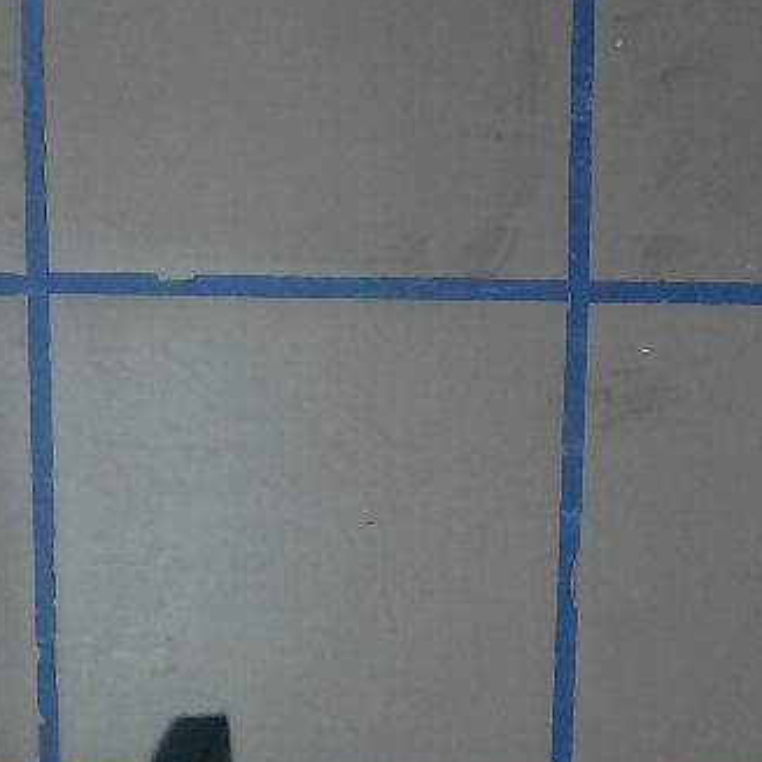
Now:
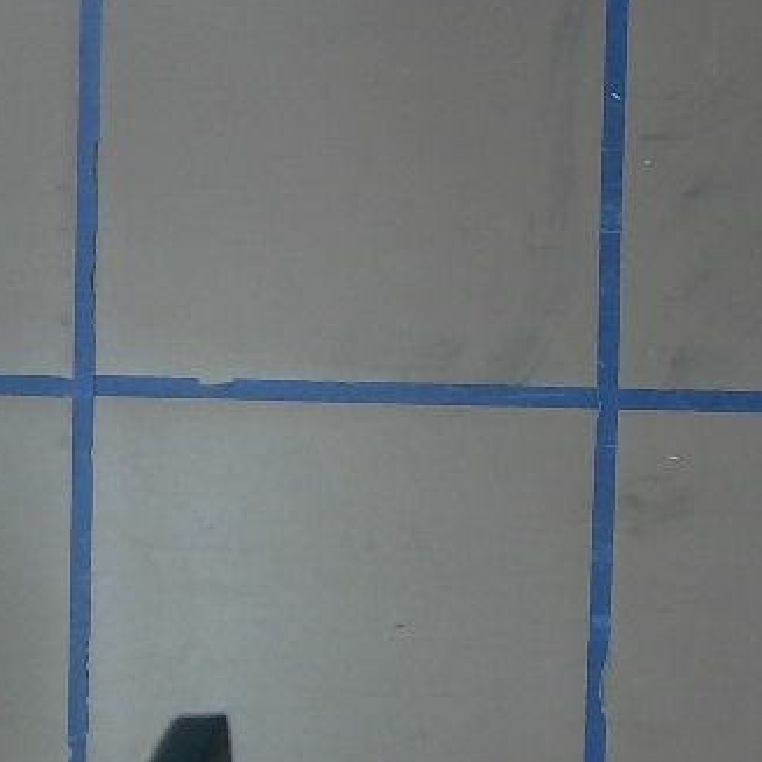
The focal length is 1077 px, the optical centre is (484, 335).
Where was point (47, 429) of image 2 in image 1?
[3, 329]
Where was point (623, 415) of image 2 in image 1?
[594, 308]
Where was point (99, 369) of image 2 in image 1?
[53, 266]
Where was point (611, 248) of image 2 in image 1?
[582, 135]
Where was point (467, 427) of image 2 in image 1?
[434, 322]
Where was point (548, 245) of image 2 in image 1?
[517, 133]
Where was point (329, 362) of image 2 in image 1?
[292, 256]
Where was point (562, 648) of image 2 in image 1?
[533, 543]
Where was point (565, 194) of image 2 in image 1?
[533, 78]
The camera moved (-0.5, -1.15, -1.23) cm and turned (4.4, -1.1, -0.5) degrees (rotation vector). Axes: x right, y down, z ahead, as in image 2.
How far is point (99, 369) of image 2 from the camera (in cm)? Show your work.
In image 1: (53, 266)
Lens distortion: small
Corrected for the turn = (53, 266) rotated by (-4.4, 1.1, 0.5) degrees = (78, 345)
Disparity in y = 345 - 369 = -24 px
Pixels from centre = 345 - 335 = 10 px
Depth = (focal length * move down - pixels from centre * move ahead) / disparity = (1077 * (-1.15) - 10 * (-1.23)) / (-24) = (-1238.55 - (-12.3)) / (-24) = -1226.25 / (-24) = 51.1 cm
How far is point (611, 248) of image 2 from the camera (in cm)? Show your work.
In image 1: (582, 135)
Lens distortion: small
Corrected for the turn = (582, 135) rotated by (-4.4, 1.1, 0.5) degrees = (603, 220)
Disparity in y = 220 - 248 = -28 px
Pixels from centre = 220 - 335 = -115 px
Depth = (focal length * move down - pixels from centre * move ahead) / disparity = (1077 * (-1.15) - (-115) * (-1.23)) / (-28) = (-1238.55 - 141.45) / (-28) = -1380 / (-28) = 49.3 cm
